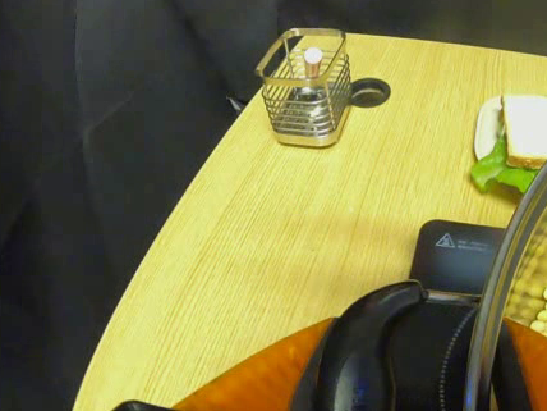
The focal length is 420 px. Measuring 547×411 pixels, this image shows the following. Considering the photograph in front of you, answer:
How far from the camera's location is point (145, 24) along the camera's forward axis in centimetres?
65.9

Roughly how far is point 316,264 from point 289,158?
0.488 ft

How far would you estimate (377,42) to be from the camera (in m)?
0.56

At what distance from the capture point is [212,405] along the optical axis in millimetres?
95

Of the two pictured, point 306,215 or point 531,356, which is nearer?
point 531,356

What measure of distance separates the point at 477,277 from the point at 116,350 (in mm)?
335

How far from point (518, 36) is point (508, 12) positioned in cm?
4.9

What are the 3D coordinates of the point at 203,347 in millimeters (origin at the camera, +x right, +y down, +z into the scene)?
(-70, 141, 340)

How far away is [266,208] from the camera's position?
41.6cm

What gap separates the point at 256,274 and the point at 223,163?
0.16 metres

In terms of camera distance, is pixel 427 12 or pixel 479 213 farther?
pixel 427 12

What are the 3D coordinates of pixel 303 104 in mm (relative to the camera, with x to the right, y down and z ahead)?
(31, -126, 436)

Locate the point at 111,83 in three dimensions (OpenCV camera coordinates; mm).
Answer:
(-309, -226, 670)

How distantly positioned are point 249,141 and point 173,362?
29.4 centimetres

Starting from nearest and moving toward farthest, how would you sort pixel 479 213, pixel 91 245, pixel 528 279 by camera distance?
pixel 528 279, pixel 479 213, pixel 91 245

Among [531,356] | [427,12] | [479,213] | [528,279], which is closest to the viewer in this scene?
[531,356]

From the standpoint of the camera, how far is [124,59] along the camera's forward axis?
66.5cm

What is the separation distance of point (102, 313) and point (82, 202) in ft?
0.93

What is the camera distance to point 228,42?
71.8cm

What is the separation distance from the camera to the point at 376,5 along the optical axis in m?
0.54

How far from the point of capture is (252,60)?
0.74m

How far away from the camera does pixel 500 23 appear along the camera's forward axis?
0.46 meters

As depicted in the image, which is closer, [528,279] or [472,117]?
[528,279]
